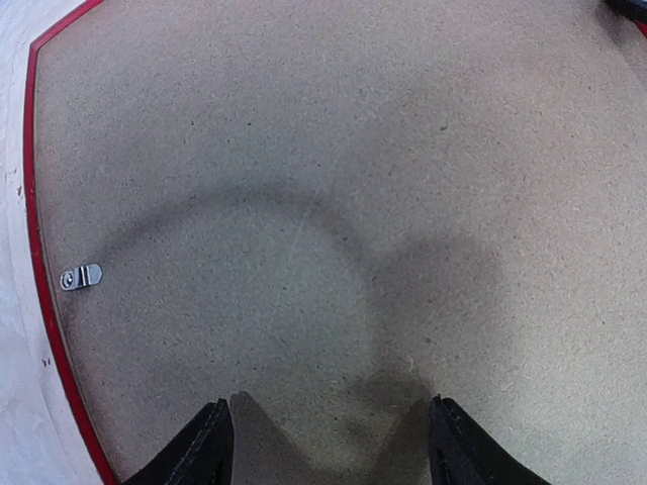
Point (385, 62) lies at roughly 12 centimeters from the camera.
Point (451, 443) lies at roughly 7 centimeters from the camera.
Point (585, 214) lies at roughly 10 centimeters from the camera.
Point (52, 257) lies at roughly 12 centimeters from the camera.
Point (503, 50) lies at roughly 12 centimeters from the camera.
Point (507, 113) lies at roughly 11 centimeters from the camera.
